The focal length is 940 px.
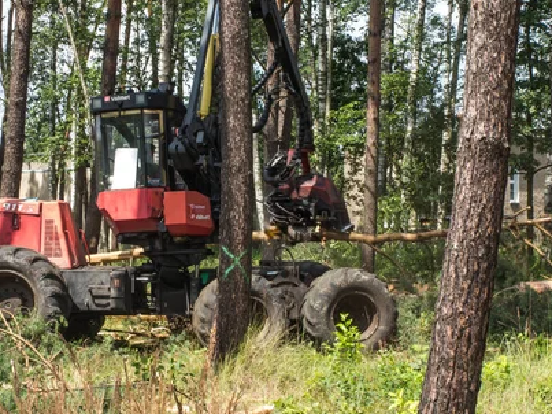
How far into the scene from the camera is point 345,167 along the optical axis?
35.0 metres

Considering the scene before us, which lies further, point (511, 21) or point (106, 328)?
point (106, 328)

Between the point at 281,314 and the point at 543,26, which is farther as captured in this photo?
the point at 543,26

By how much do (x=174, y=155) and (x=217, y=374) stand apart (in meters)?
3.65

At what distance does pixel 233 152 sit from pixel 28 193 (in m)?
47.8

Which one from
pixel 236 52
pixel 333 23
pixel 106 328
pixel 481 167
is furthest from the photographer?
pixel 333 23

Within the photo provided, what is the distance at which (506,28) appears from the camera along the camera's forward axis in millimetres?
5589

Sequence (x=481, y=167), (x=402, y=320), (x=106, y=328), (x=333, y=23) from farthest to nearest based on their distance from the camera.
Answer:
(x=333, y=23) > (x=106, y=328) > (x=402, y=320) > (x=481, y=167)

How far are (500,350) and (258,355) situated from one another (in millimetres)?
2693

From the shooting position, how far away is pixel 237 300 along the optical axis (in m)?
9.46

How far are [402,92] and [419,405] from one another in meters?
21.3

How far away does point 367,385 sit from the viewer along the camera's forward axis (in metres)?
8.02

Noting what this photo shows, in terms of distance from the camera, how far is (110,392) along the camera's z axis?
6820 mm

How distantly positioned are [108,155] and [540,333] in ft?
19.1

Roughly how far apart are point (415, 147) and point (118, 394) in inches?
798

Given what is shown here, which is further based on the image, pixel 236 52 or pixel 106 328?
pixel 106 328

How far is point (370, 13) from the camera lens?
61.5ft

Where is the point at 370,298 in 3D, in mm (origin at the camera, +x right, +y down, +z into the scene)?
(1124, 1086, 11382)

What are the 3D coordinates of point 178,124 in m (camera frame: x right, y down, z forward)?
(-1.29, -1.10, 12.50)

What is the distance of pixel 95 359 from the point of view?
994 cm

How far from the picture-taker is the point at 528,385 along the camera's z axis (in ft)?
26.6

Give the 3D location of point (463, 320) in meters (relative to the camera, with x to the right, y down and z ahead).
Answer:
(1.06, 0.64, 5.45)

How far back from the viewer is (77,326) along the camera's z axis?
1319 cm
